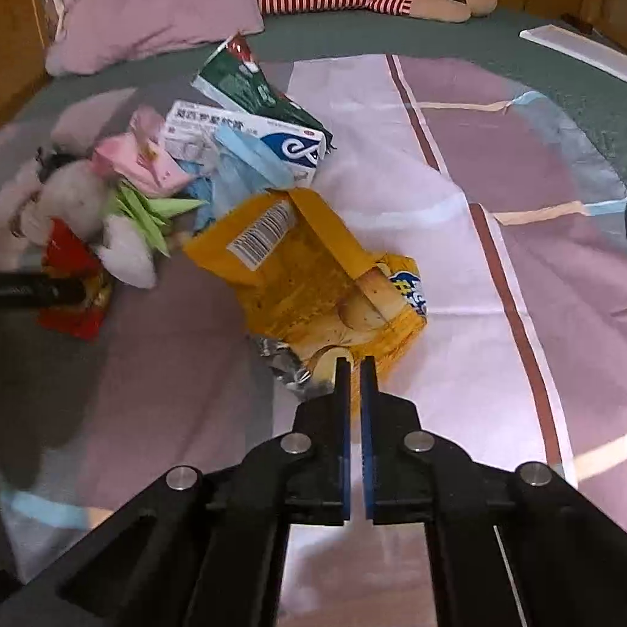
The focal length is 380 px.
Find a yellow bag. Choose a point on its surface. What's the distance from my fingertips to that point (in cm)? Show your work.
Where the fingertips would meet: pixel (361, 377), depth ~ 12.9 cm
Yellow bag: pixel (324, 275), depth ~ 17.8 cm
Ahead = object depth - fingertip depth = 17.8 - 12.9 = 4.9 cm
Right of the fingertips ~ -1.7 cm
Down from the fingertips ~ -3.6 cm
Straight-line distance = sqrt(ahead**2 + right**2 + down**2) = sqrt(4.9**2 + (-1.7)**2 + (-3.6)**2) = 6.3 cm
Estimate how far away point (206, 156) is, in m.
0.252
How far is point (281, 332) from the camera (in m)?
0.173
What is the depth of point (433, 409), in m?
0.188
